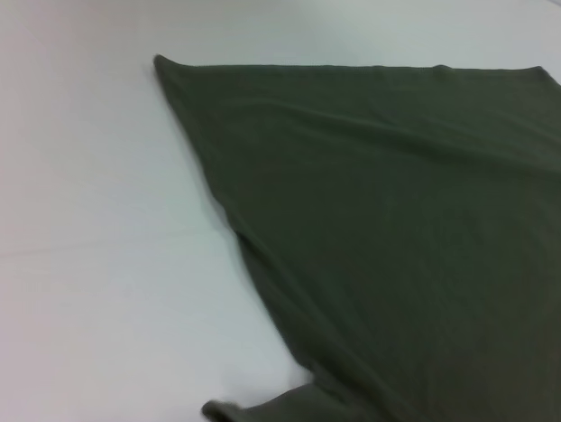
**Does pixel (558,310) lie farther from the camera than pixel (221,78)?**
No

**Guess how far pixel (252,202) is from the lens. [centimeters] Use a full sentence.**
In this image, the depth of pixel (252,202) is roughly 42.1 cm.

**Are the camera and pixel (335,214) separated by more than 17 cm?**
Yes

